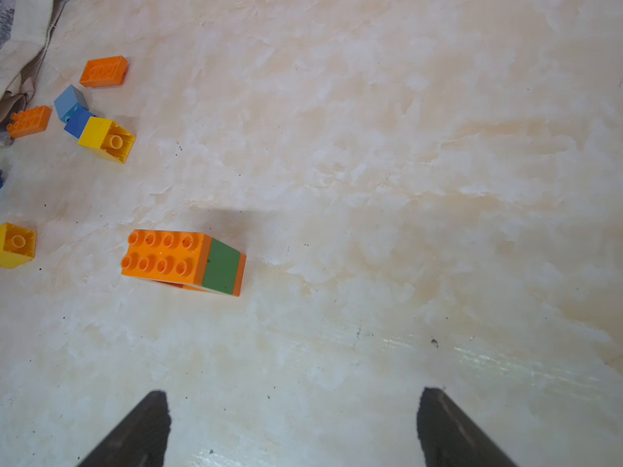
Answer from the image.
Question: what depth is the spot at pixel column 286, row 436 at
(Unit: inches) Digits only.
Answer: 8.5

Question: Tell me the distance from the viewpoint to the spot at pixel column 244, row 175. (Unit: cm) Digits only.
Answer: 28.8

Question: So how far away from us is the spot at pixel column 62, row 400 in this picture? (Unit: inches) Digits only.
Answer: 11.0

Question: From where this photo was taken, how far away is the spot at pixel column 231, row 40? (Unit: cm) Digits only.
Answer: 34.5

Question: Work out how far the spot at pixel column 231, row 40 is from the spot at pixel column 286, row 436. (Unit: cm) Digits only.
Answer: 35.0

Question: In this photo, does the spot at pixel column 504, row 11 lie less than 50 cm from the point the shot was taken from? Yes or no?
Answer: yes

